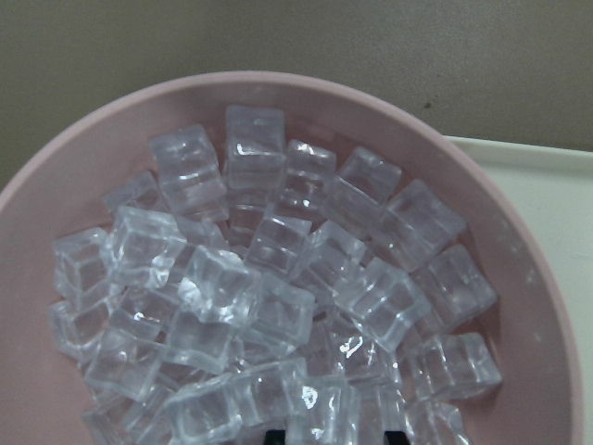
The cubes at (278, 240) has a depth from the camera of 173 mm.
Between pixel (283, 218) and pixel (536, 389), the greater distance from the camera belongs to pixel (283, 218).
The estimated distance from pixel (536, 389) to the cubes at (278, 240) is 102 mm.
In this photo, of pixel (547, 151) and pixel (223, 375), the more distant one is pixel (547, 151).
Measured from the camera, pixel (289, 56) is 232 mm away.
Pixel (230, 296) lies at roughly 166 mm from the camera.
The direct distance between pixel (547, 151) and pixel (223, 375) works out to 186 mm.
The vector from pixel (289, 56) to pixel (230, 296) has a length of 137 mm.
